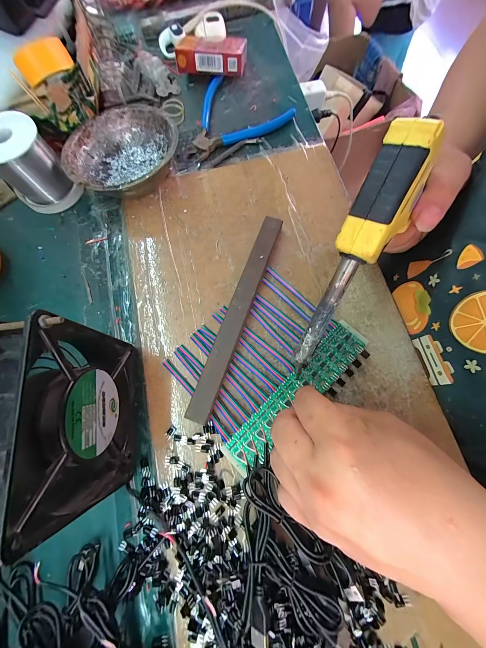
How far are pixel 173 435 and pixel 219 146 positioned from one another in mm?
339

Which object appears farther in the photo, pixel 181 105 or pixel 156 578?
pixel 181 105

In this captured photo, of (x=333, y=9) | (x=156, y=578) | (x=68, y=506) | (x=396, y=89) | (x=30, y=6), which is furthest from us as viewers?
(x=333, y=9)

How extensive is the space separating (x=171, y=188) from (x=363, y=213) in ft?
0.780

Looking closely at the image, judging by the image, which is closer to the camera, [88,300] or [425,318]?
[425,318]

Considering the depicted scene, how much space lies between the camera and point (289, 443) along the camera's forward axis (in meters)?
0.151

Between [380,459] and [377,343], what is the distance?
139mm

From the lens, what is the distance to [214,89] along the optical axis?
33.9 centimetres

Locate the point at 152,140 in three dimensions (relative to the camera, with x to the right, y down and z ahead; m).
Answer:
(-0.114, -0.231, 0.308)

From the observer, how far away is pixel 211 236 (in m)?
0.277

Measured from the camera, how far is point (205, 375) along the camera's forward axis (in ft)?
0.716

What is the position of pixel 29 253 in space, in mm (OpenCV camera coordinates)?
(-249, -82, 284)

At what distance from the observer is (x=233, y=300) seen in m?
0.238

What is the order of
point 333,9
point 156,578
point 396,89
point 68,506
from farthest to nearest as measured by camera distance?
point 333,9 > point 396,89 > point 156,578 > point 68,506

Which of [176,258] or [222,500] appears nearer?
[222,500]

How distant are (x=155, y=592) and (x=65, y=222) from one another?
378 millimetres

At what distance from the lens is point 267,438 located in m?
0.211

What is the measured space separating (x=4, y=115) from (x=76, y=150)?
63mm

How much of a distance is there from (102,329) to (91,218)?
0.143 m

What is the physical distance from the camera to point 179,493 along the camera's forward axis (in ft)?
0.681

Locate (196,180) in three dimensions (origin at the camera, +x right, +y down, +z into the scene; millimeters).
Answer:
(-57, -176, 299)

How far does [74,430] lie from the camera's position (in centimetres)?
15.2

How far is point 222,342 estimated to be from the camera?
0.743 ft
